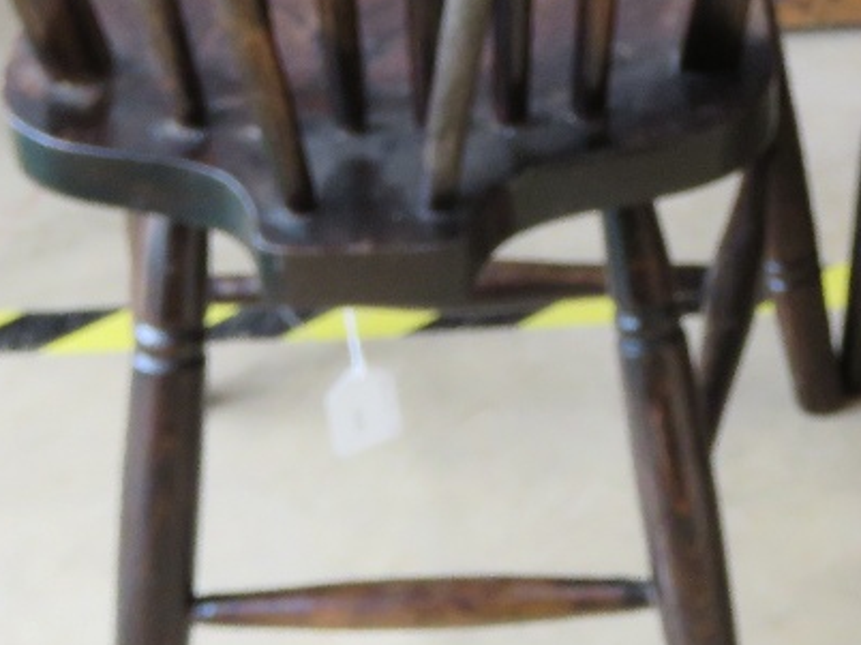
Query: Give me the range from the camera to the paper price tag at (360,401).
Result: approx. 208 cm
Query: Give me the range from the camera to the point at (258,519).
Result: approx. 229 cm
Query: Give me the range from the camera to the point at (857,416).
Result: approx. 236 cm
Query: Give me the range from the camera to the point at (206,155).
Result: approx. 177 cm
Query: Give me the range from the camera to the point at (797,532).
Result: approx. 226 cm
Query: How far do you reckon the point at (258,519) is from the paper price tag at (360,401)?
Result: approx. 25 cm
